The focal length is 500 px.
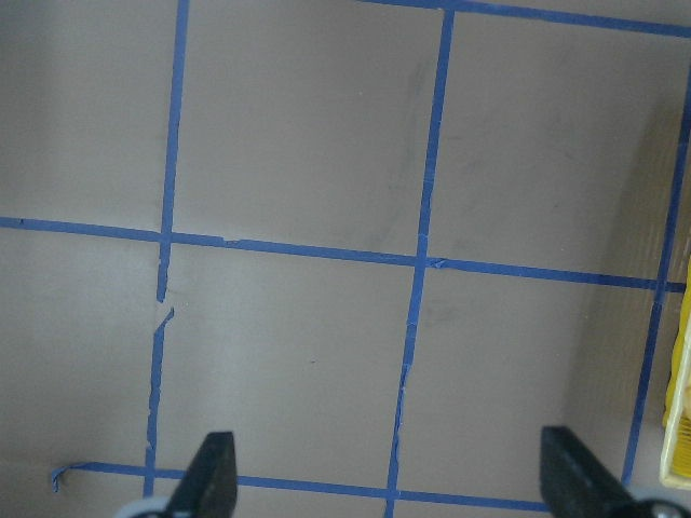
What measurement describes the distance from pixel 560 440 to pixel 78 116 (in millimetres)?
490

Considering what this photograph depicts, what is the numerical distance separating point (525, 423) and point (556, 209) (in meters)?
0.215

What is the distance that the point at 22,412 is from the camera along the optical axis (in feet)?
1.625

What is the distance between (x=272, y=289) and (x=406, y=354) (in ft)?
0.479

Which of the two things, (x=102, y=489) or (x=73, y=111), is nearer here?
(x=73, y=111)

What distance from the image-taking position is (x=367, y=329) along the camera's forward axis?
49.2 cm

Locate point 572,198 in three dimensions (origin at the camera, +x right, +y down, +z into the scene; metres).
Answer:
(0.217, -0.060, 0.481)

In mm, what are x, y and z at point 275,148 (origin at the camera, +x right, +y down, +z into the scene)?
(-67, -106, 473)

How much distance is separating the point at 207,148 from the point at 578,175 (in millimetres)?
353

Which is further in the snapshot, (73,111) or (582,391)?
(582,391)

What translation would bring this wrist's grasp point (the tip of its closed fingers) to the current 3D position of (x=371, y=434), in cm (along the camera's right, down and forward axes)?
(1.3, 11.6, 34.2)

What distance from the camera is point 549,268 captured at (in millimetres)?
487

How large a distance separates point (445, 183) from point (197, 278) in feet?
0.838

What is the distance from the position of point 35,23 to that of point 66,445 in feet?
1.333

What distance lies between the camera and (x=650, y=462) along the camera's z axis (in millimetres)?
509

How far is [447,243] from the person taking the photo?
0.484 metres

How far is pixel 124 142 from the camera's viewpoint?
0.471 m

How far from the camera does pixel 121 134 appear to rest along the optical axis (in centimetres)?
47.0

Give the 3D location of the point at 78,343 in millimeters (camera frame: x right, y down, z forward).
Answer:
(-263, 81, 489)

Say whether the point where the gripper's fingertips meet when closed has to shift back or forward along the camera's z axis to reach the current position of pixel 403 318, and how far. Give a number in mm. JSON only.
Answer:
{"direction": "forward", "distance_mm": 331}

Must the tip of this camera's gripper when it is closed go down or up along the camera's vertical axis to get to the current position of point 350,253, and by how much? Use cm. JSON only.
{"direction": "up", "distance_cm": 6.5}

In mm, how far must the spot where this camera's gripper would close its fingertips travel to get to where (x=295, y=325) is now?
336

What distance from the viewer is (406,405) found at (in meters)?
0.500

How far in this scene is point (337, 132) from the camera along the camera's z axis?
0.472 meters

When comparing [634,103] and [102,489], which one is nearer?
[634,103]
